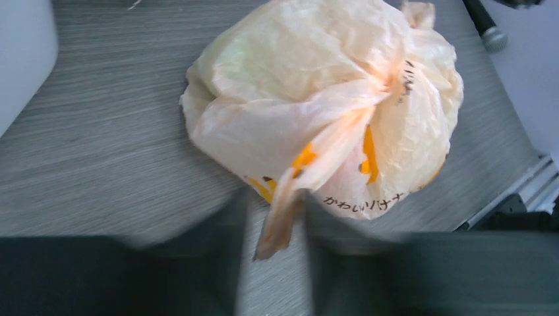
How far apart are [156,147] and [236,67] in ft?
0.339

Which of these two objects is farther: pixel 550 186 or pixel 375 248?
pixel 550 186

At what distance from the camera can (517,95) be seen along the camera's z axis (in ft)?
2.014

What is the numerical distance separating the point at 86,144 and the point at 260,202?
15.9 cm

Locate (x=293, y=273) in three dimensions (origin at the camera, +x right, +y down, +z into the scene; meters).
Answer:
(0.014, 0.113, 0.279)

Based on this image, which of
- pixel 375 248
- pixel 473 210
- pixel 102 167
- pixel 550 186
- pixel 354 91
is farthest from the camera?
pixel 550 186

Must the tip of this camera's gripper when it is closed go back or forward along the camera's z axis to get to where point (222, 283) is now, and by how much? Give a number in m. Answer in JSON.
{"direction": "back", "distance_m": 0.091}

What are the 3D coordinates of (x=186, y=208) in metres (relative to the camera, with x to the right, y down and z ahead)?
(-0.082, 0.044, 0.250)

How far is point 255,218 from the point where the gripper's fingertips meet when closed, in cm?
13.6

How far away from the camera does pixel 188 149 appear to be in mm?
264

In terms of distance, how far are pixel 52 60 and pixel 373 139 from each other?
0.253m

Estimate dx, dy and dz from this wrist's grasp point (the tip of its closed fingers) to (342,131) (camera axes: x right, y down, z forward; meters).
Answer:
(0.041, -0.035, 0.021)

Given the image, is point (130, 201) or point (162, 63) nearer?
point (130, 201)

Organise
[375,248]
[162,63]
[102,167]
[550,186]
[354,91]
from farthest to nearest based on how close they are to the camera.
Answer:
1. [550,186]
2. [162,63]
3. [102,167]
4. [354,91]
5. [375,248]

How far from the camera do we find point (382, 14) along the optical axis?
0.685 feet

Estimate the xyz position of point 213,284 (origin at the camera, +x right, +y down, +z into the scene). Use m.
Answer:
(-0.012, 0.023, 0.053)

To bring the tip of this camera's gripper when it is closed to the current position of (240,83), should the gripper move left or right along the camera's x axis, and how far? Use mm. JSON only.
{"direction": "left", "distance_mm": 26}

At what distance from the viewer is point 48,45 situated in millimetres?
202

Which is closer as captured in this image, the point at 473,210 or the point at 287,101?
the point at 287,101

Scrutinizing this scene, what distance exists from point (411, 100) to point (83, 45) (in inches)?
10.89

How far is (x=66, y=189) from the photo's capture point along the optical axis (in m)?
0.214

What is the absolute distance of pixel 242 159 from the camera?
0.204 meters

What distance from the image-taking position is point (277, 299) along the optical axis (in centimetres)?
26.5

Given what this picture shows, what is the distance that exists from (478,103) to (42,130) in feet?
2.138

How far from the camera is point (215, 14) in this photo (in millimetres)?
317

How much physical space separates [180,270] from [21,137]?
245 mm

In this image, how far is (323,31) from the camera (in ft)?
0.677
